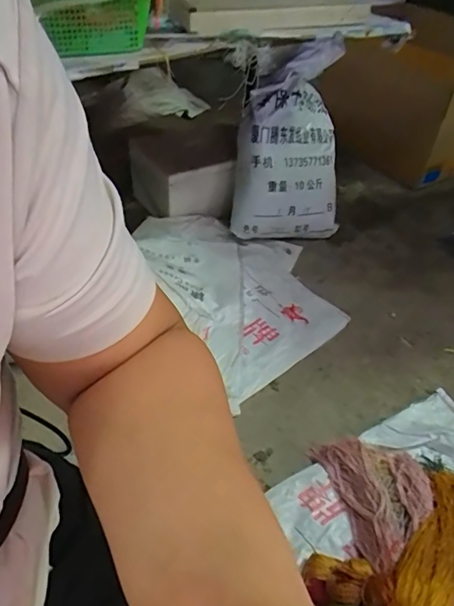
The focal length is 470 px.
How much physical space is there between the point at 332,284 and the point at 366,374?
37.8cm

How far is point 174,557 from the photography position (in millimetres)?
180

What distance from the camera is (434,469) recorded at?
3.302 feet

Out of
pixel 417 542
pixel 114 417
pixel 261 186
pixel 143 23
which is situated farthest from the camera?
pixel 261 186

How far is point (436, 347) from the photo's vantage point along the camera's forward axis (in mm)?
1332

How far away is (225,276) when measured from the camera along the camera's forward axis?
1.455m

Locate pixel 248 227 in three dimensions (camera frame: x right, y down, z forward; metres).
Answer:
(0.071, -0.254, 1.582)

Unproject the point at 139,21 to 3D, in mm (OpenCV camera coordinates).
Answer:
(-176, -566, 943)

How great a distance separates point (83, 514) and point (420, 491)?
0.728m

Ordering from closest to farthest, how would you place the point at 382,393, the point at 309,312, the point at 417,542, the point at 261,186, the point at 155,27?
1. the point at 417,542
2. the point at 155,27
3. the point at 382,393
4. the point at 309,312
5. the point at 261,186

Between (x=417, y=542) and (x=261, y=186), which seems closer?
(x=417, y=542)

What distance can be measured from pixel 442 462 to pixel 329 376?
0.338 metres

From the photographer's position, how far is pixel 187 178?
178.5 centimetres

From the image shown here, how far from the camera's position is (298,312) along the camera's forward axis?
1.381 meters

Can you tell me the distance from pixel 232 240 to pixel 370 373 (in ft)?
2.141

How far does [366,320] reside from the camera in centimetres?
138.3

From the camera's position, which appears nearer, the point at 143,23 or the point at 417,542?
the point at 417,542

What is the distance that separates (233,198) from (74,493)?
4.203 ft

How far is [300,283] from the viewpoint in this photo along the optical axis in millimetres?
1474

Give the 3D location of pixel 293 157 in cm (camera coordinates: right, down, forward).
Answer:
(21.5, -46.7, 150.5)

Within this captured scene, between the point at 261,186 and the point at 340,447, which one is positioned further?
the point at 261,186

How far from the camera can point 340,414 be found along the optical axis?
113.4 centimetres

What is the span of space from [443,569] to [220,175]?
1315 mm
